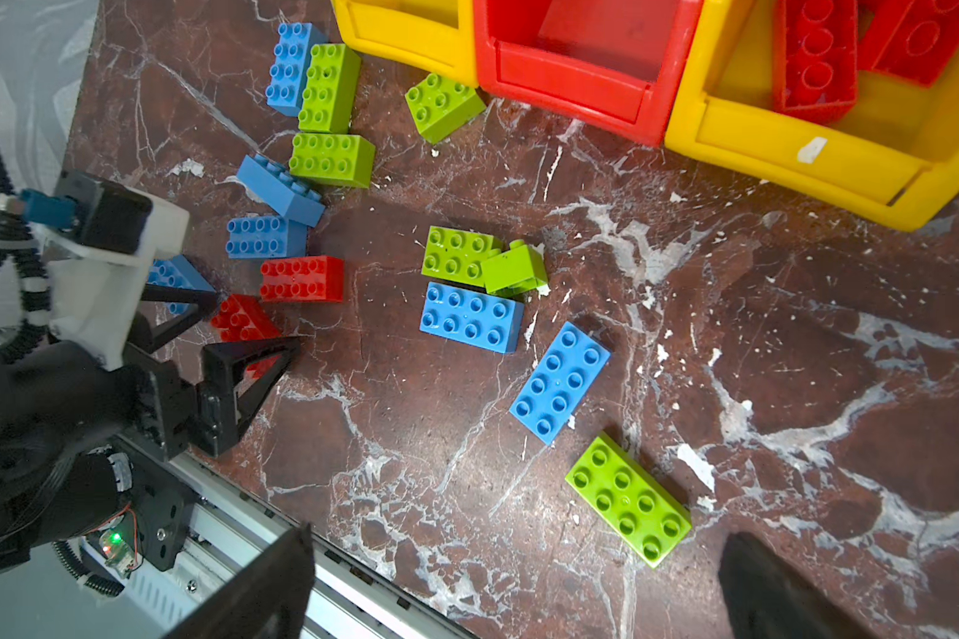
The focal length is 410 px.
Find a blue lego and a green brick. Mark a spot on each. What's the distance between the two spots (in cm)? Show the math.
Blue lego: at (573, 362), depth ~ 24.4 cm
Green brick: at (614, 485), depth ~ 22.8 cm
Offset across the image ~ 6.5 cm
Depth offset = 24.4 - 22.8 = 1.6 cm
Total distance = sqrt(offset across the image**2 + depth offset**2) = sqrt(6.5**2 + 1.6**2) = 6.7 cm
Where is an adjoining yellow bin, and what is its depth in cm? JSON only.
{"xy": [901, 117], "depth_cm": 20.8}
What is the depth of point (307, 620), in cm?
31.9
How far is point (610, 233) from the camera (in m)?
0.260
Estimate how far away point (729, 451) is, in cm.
23.1
